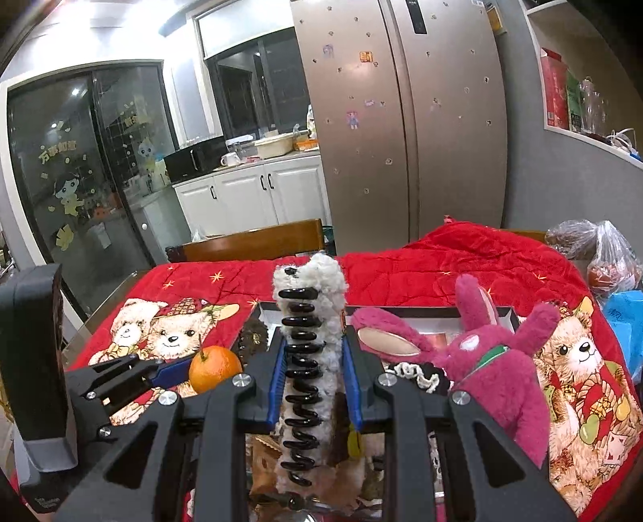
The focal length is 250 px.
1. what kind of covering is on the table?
it's a red tablecloth printed with teddy bears and little gold stars.
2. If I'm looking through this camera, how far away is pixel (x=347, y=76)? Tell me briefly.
Maybe 31.4 inches.
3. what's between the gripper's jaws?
a fluffy white strip with black coils
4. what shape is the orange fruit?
round
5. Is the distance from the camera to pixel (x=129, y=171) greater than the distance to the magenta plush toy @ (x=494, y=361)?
Yes
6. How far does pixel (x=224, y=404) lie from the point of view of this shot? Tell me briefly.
It's roughly 2.5 inches from the lens.
